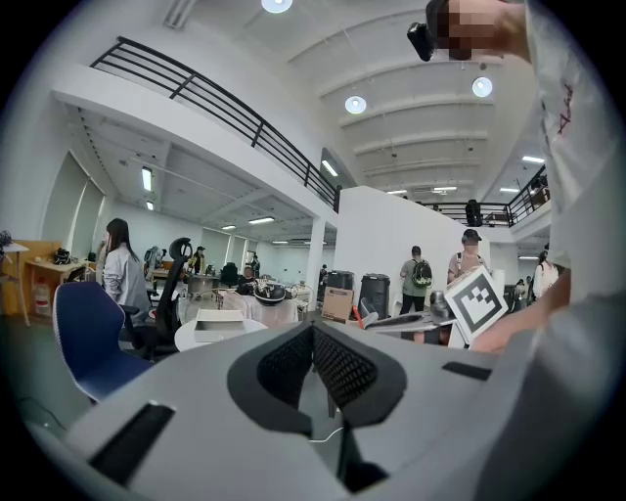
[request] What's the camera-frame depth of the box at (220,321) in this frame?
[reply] approximately 64 centimeters
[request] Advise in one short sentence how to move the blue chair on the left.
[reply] Grip it firmly by the backrest and move it slowly, keeping clear of the people nearby.
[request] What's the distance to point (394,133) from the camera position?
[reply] approximately 405 centimeters
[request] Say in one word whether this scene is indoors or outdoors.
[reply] Indoors
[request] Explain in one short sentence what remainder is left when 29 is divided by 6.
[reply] The remainder is 5, because 6 times 4 is 24 and 29 minus 24 is 5.
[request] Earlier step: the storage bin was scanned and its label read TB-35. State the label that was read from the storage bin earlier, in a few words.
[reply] Label TB-35
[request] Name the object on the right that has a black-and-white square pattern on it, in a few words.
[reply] A square marker board
